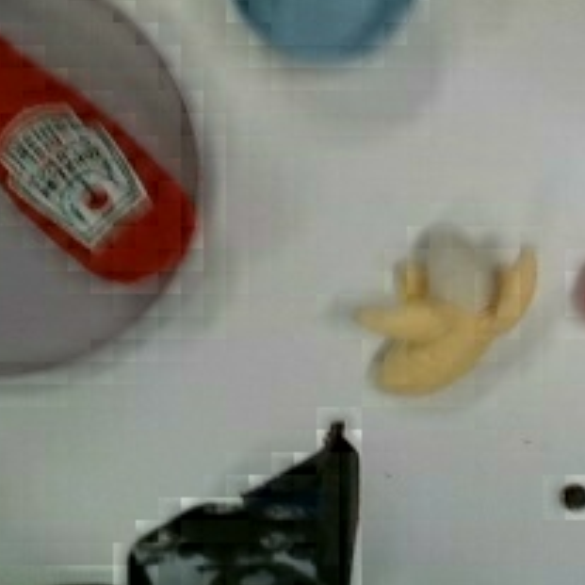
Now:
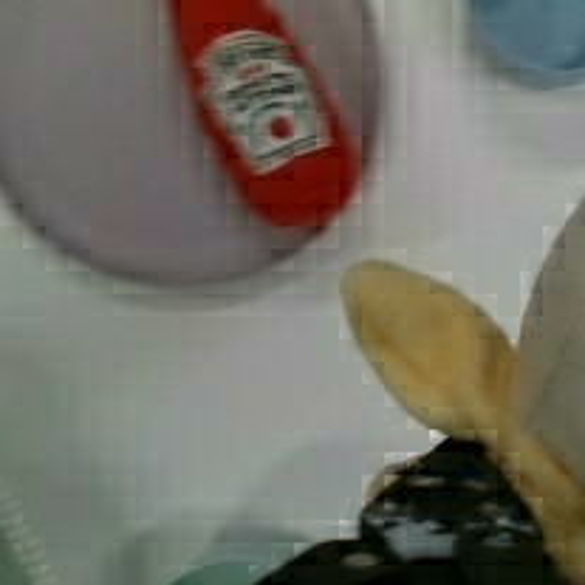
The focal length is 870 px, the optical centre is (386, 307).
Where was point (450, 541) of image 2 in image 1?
on the gripper
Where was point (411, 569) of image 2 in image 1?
on the gripper
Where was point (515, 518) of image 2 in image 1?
on the gripper
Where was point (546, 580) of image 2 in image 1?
on the gripper
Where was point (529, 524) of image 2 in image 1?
on the gripper
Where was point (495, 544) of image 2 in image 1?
on the gripper
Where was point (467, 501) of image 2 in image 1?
on the gripper
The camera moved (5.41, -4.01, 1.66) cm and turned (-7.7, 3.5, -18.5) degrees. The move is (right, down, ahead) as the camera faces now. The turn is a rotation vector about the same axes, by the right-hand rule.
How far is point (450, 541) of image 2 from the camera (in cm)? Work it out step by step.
Same point in image 1: it moves with the camera, so can't triangulate
Estimated depth ~ 11.3 cm
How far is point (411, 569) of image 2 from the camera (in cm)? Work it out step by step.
Same point in image 1: it moves with the camera, so can't triangulate
Estimated depth ~ 11.2 cm
